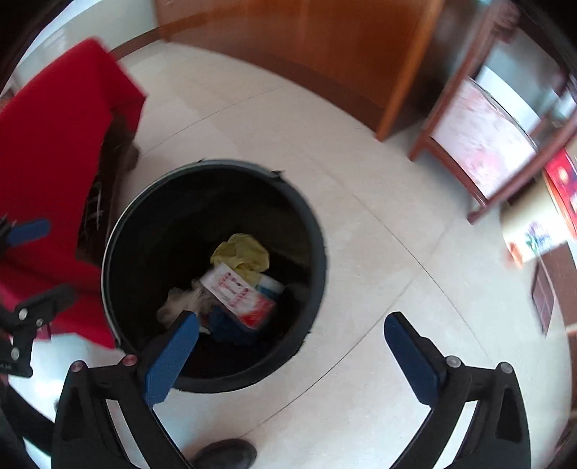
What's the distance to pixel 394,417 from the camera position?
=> Around 34.4 centimeters.
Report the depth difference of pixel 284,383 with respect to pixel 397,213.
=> Around -14.5 centimeters.
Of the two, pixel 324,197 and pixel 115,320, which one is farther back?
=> Pixel 324,197.
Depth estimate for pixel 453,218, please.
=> Around 52.6 centimeters.
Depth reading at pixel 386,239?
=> Around 48.9 centimeters.
